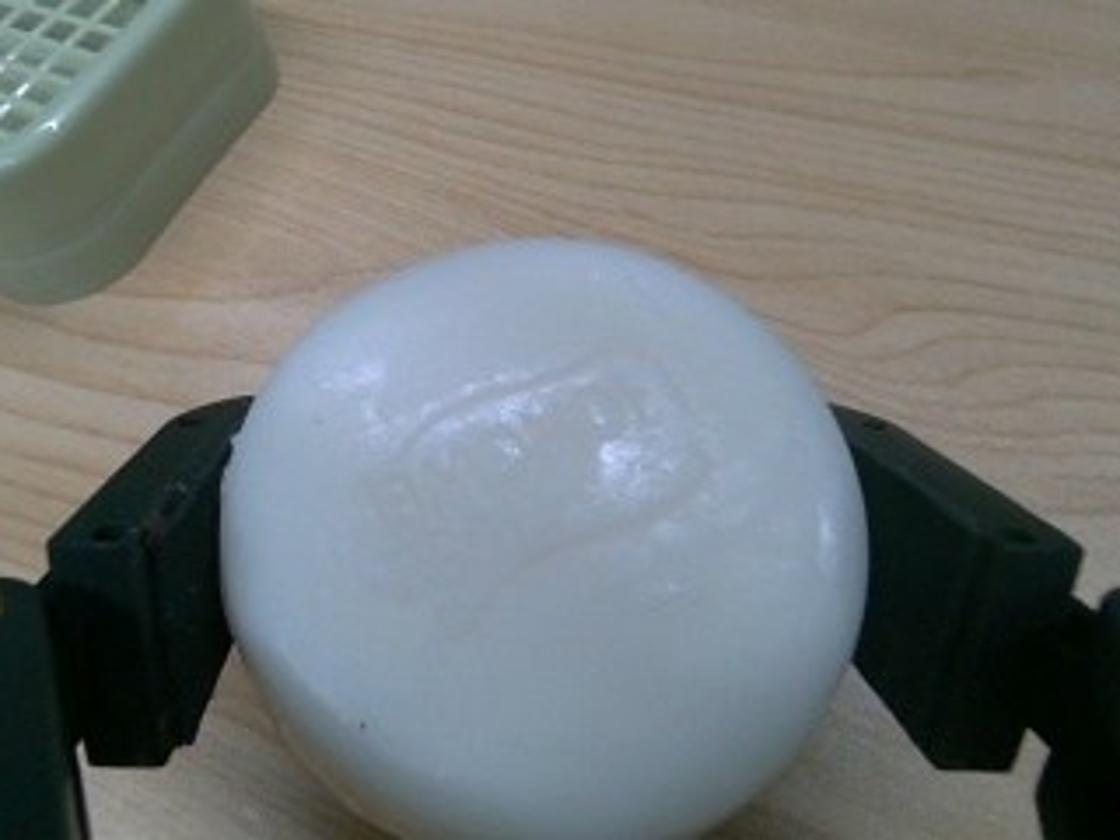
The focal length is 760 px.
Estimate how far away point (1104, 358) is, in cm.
13.2
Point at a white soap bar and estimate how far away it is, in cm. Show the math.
Position in the image: (544, 519)
Edges: (222, 540), (862, 540)
Apparent span = 862 - 222 = 640 px
Real span ~ 6.3 cm
Distance from the camera = focal length * real span / apparent span = 760 * 6.3 / 640 = 7.5 cm
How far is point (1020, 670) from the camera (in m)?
0.068
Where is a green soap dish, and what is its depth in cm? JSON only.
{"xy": [78, 99], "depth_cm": 13.4}
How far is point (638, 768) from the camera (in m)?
0.063
